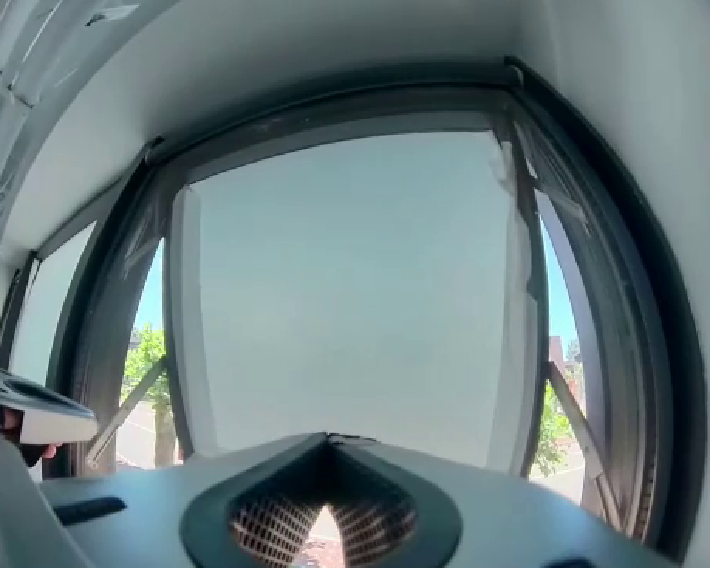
Q1. How far into the scene is the screen located at (342, 294), counting from the camera (metres)?
A1. About 0.442m

Q2. How far into the scene is the spot at pixel (294, 287), counting from the camera (metres)?
A2. About 0.458m

Q3. How far into the scene is the spot at pixel (393, 220), counting from the camera (metres)?
A3. About 0.443m

Q4. How far into the scene is the spot at pixel (280, 285), counting from the camera (metres)?
A4. About 0.463m

Q5. How far into the scene is the spot at pixel (427, 180), counting from the camera (metres)?
A5. About 0.443m

Q6. How far into the scene is the spot at pixel (232, 294), counting from the camera (metres)?
A6. About 0.479m

Q7. Estimate the distance between the camera and the spot at pixel (262, 308). [metres]
A7. About 0.464m

